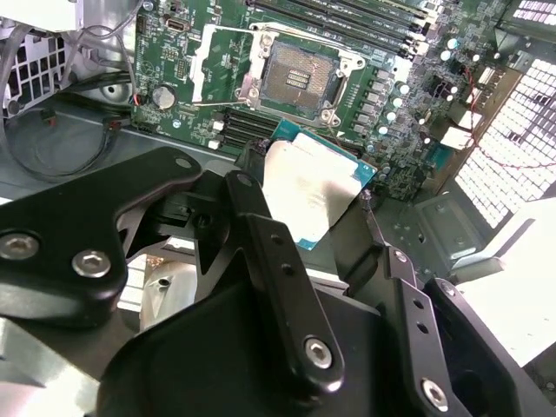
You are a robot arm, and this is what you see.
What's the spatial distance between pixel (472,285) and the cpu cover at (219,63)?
Estimated: 26.8 centimeters.
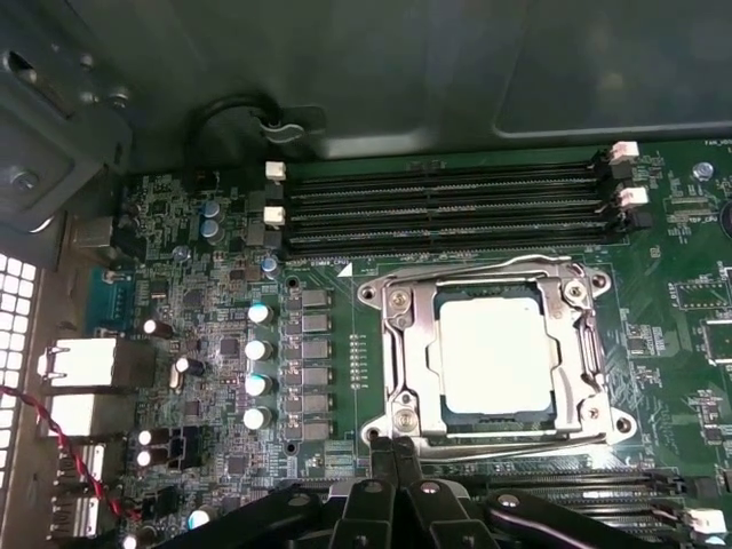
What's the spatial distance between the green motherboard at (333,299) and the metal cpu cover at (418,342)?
Estimated: 4.0 centimeters.
